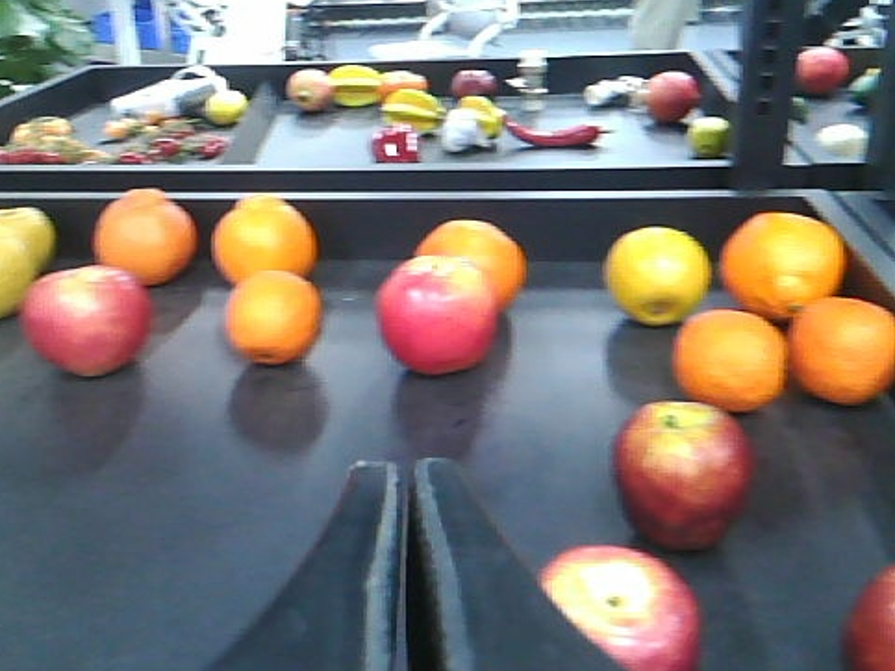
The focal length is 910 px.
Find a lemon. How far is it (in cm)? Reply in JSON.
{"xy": [655, 265], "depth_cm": 76.0}
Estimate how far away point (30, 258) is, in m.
0.895
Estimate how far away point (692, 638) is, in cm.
37.1
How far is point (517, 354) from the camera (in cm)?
76.1
